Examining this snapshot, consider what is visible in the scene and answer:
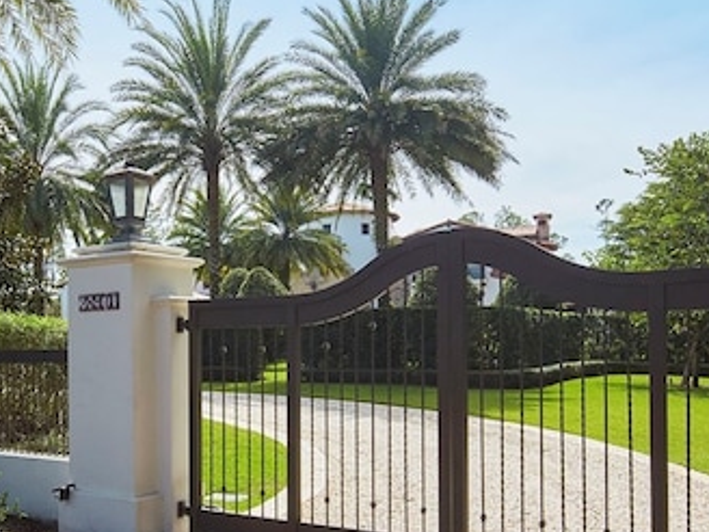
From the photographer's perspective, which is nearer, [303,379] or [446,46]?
[303,379]

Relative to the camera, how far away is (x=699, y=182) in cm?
2374

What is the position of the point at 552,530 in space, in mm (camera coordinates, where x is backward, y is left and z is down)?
(-8009, -2026, 2720)

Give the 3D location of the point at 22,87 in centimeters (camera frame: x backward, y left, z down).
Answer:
(-2734, 1143, -611)

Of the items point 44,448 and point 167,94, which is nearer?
point 44,448

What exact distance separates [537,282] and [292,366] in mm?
2085

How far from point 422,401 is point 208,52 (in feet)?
63.5

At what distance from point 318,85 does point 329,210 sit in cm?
852

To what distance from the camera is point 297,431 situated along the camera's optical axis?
20.9 feet

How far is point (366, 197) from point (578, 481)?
15.8m

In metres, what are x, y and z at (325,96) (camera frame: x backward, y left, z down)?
(-23.10, 0.86, -4.86)

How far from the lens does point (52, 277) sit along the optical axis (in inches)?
899

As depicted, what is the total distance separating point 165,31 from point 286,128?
14.6 feet

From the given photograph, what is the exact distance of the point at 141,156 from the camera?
23422 mm

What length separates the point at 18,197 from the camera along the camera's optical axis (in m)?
17.3

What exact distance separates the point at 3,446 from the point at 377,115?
16.0 metres

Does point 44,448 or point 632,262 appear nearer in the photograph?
point 44,448

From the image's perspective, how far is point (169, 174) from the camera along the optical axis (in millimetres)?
23881

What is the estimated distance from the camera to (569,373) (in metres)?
9.97

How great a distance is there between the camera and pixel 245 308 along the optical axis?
666cm

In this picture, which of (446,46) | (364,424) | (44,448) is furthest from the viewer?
(446,46)

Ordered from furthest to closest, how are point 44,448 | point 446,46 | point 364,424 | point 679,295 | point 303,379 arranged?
point 446,46
point 364,424
point 44,448
point 303,379
point 679,295

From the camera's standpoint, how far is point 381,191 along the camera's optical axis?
23.1 meters
